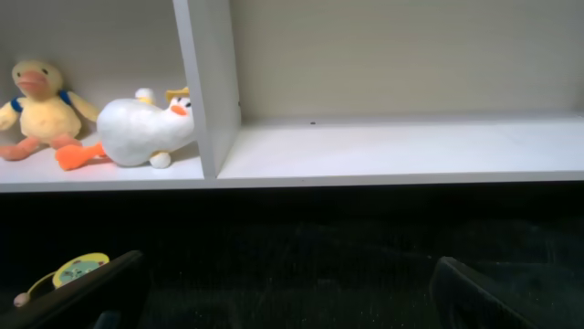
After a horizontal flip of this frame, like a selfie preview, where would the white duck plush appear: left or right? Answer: right
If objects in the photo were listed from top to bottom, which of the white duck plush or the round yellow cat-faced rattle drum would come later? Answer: the round yellow cat-faced rattle drum
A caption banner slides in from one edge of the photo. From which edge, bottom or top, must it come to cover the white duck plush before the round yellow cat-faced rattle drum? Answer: top
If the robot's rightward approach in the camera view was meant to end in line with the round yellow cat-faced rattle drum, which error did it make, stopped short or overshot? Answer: overshot
